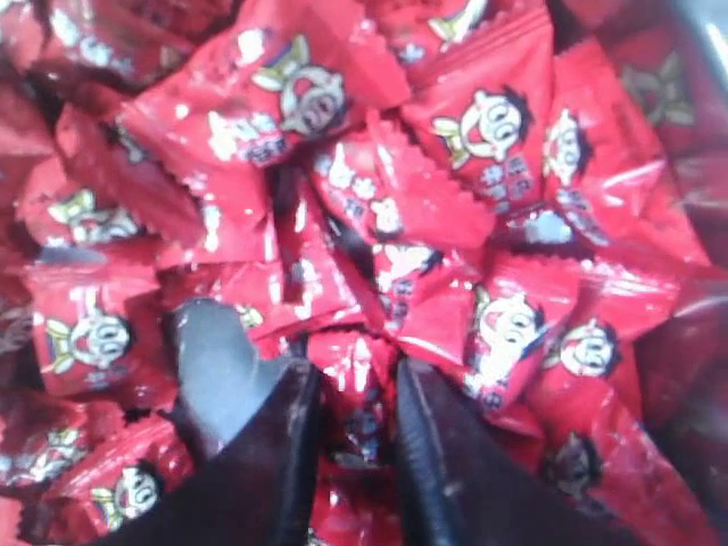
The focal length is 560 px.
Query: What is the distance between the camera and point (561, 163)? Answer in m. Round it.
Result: 0.10 m
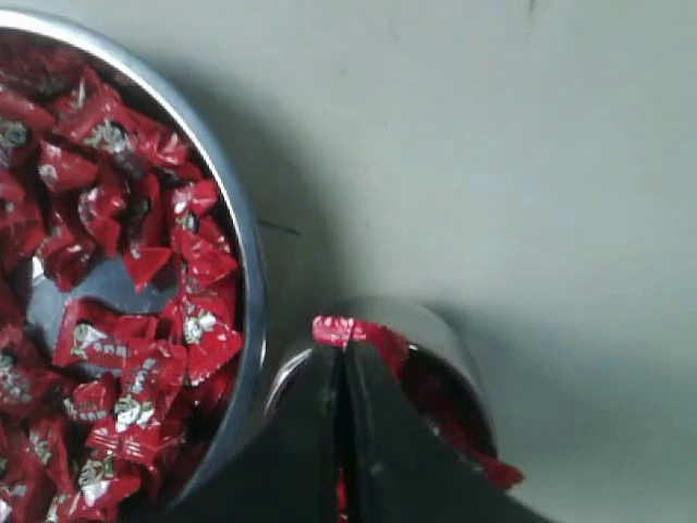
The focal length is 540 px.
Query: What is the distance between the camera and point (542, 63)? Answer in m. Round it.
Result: 0.22 m
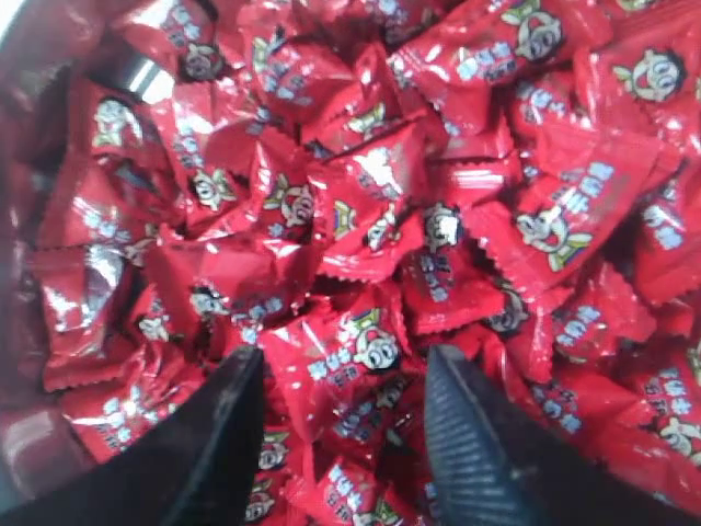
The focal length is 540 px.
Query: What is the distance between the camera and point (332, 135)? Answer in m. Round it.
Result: 0.13 m
